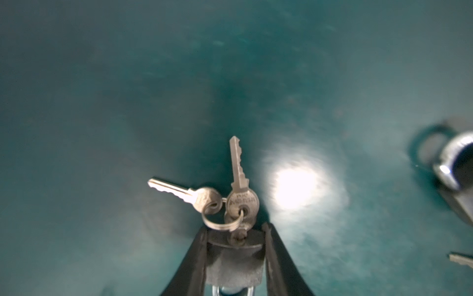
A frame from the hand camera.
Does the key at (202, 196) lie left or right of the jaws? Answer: left
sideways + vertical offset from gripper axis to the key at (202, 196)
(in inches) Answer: left: 0.6 / up: 0.9
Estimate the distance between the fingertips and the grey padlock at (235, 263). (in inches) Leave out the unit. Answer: 0.6
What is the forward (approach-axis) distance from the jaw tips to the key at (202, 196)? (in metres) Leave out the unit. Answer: 0.007
